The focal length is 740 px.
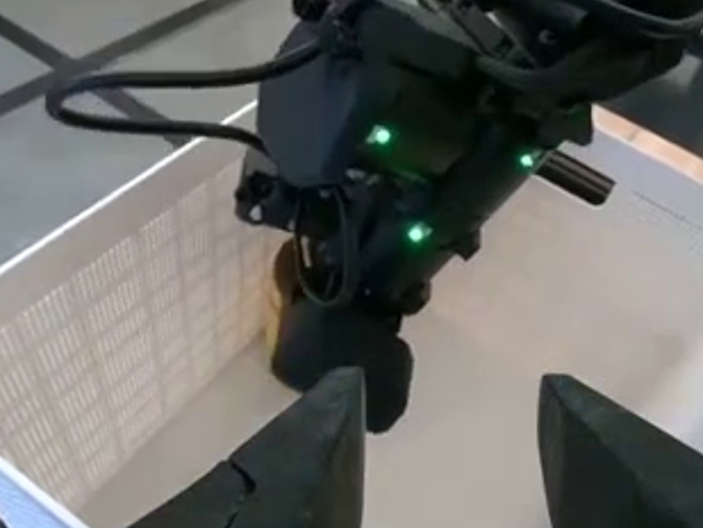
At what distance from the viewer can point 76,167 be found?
1.891 meters

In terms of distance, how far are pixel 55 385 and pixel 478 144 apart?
231 millimetres

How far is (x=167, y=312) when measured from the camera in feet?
1.387

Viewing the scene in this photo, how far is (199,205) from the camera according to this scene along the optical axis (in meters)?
0.405

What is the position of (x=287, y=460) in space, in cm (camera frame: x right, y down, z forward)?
(-0.6, 2.0, 7.6)

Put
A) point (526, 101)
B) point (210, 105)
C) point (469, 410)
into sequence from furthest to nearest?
point (210, 105)
point (469, 410)
point (526, 101)

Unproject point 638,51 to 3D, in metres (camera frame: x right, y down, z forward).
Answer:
(0.112, -0.083, 0.281)

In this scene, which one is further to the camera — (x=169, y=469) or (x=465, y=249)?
(x=169, y=469)

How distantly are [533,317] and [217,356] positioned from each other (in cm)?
23.3

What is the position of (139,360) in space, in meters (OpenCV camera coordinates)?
(-0.119, 0.055, 0.423)

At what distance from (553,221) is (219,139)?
236 mm

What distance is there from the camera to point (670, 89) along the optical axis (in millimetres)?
2395

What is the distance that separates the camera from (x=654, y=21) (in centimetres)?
27.1

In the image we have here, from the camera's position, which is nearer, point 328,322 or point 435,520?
point 328,322

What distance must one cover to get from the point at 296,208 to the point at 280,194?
0.035ft

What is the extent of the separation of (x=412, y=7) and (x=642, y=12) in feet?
0.293

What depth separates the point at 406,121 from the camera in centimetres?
27.8

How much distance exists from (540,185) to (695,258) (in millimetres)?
111

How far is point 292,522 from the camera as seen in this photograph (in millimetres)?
63

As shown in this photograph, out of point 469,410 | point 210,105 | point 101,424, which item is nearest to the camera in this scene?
point 101,424

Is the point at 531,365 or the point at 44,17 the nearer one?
the point at 531,365

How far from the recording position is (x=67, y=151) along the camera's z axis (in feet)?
6.314

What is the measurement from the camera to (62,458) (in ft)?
1.306
